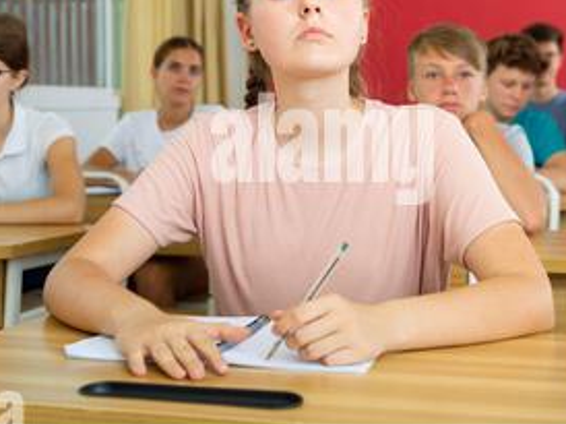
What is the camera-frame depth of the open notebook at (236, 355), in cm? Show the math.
Edges: (65, 346), (373, 363)
Real size across the line of sight ≈ 31.1 cm
Size in the image = √((373 − 65)² + (363 − 346)²) = 308 px
Focal length ≈ 1070 px
Depth = focal length × real size / size in the image = 1070 × 31.1 / 308 = 108.0 cm
